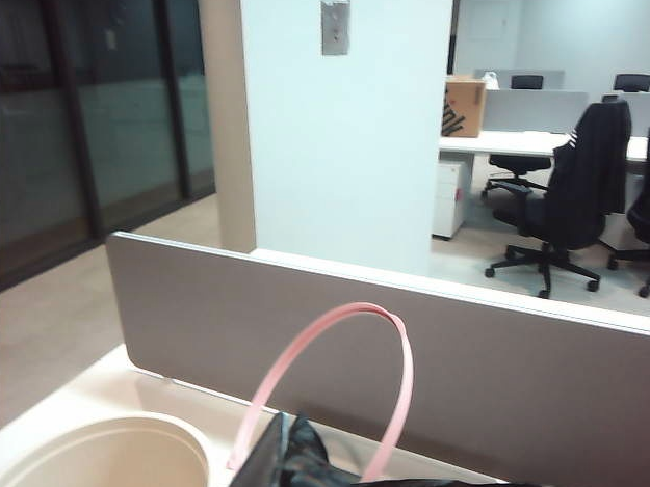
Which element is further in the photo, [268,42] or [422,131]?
[422,131]

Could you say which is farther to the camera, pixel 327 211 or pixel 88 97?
pixel 88 97

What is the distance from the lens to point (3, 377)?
84.10 inches

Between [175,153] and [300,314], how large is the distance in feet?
12.11

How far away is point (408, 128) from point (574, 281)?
1658 mm

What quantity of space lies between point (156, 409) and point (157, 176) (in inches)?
130.78

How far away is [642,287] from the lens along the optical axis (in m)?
3.00

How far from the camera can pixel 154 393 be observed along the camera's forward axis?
3.359ft

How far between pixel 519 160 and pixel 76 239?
3577 mm

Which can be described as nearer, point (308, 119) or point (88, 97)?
point (308, 119)

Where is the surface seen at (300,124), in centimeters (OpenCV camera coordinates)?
(-11.4, -54.5, 215.3)

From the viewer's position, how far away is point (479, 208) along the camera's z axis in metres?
4.43

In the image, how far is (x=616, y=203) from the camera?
9.048 feet

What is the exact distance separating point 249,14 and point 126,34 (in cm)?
207.9

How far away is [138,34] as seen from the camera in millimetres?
3647

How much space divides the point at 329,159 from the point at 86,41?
2165 millimetres

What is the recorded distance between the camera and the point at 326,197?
231.7 centimetres

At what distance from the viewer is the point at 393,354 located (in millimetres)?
769

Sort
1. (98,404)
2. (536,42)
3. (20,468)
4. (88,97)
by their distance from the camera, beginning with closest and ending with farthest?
(20,468) → (98,404) → (88,97) → (536,42)

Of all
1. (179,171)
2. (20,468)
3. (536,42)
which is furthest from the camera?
(536,42)

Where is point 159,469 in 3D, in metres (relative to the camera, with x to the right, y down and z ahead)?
(-0.206, 0.282, 0.597)

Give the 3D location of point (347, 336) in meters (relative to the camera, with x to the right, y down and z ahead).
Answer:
(0.039, 0.157, 0.794)

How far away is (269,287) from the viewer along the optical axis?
82.3 cm
